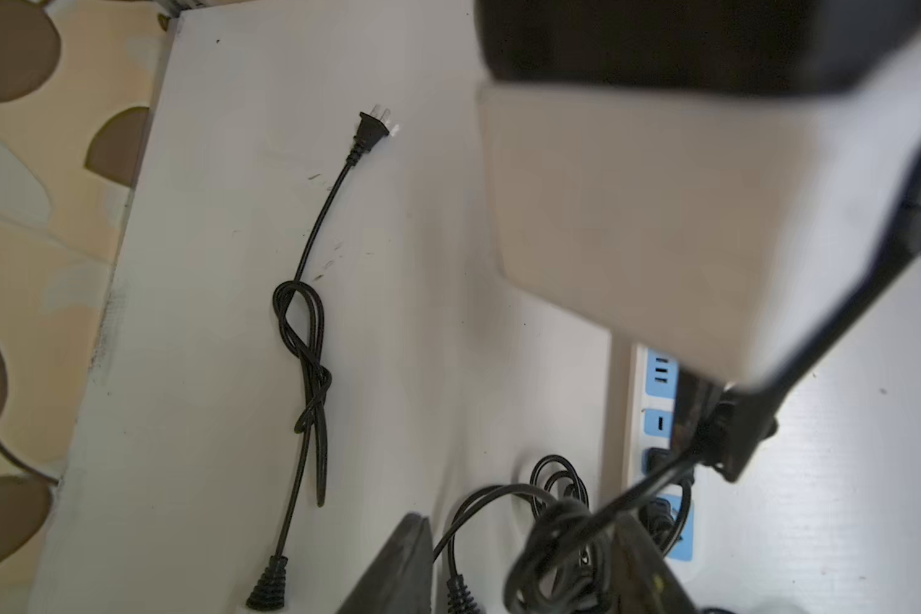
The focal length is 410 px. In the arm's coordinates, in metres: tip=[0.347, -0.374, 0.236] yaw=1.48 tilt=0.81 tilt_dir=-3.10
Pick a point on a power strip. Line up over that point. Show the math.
Power strip: pixel (656, 414)
Going straight down, the gripper lands at: (563, 481)
Offset right in the picture: about 0.064 m
Offset up in the picture: about 0.039 m
Picture right, in the arm's axes = (cos(yaw), sin(yaw)) = (cos(1.48), sin(1.48)) = (0.091, 0.996)
Picture up, in the arm's axes = (-sin(yaw), cos(yaw)) = (-0.996, 0.091)
Move = offset right * picture right + offset up * picture up = 0.064 * (0.091, 0.996) + 0.039 * (-0.996, 0.091) = (-0.033, 0.067) m
New position = tip + move = (0.347, -0.374) + (-0.033, 0.067) = (0.314, -0.307) m
Length of the move = sqrt((-0.033)^2 + 0.067^2) = 0.075 m
Lined up before the move (within 0.02 m)? 0.075 >= 0.02, so no
